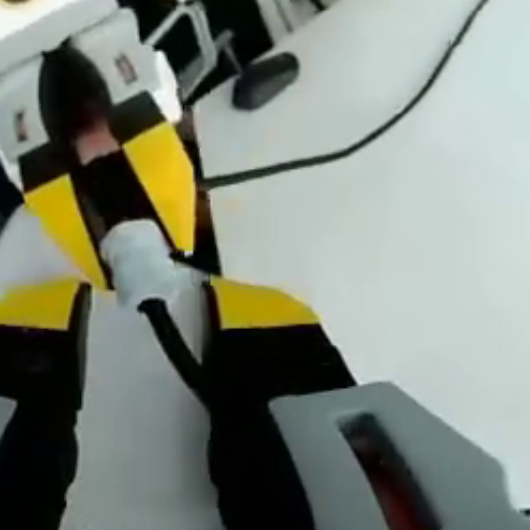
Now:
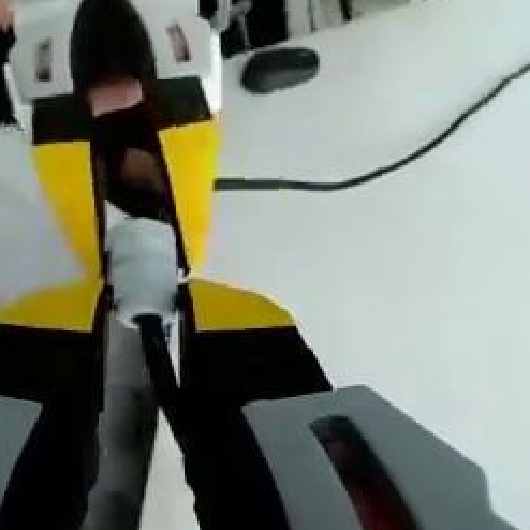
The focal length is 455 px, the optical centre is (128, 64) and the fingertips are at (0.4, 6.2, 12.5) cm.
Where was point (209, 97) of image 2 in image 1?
[161, 104]
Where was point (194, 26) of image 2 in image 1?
[137, 52]
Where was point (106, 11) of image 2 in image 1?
[61, 65]
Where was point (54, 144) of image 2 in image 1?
[41, 188]
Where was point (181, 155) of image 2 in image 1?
[147, 158]
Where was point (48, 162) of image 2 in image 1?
[41, 205]
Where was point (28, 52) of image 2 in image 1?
[8, 122]
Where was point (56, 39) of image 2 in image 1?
[28, 104]
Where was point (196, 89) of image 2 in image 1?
[147, 100]
